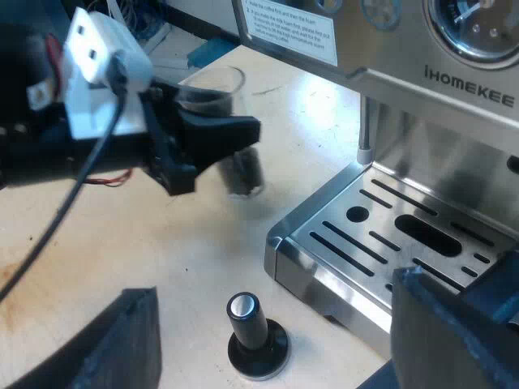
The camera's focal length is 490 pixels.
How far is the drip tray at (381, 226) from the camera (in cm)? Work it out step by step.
Actual span ≈ 13.4 cm
Opposite edges: (322, 314), (441, 202)
Span in pixels = √((441 − 322)² + (314 − 202)²) = 163 px
Depth = focal length × actual span / span in pixels = 490 × 13.4 / 163 = 40.3 cm
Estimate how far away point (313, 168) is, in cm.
54.8
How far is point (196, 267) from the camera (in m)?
0.481
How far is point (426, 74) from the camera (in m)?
0.210
